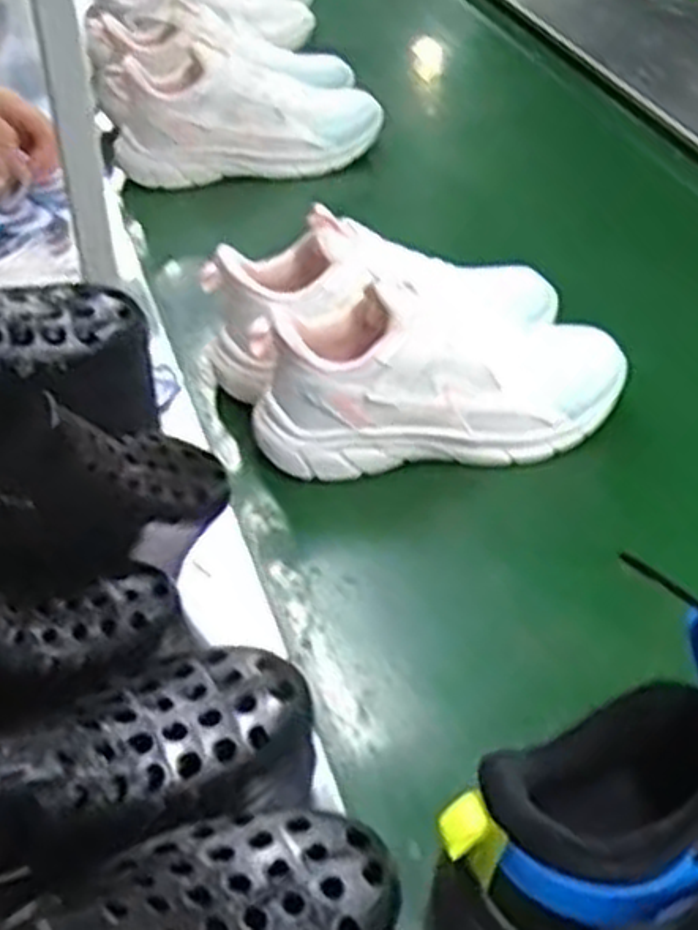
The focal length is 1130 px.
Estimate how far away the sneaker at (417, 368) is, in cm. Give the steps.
Opposite edges: (254, 404), (627, 368)
True span across the line of sight ≈ 26.5 cm
Span in the image = √((627 - 254)² + (404 - 368)²) = 375 px
Distance = focal length × true span / span in the image = 1130 × 26.5 / 375 = 79.9 cm
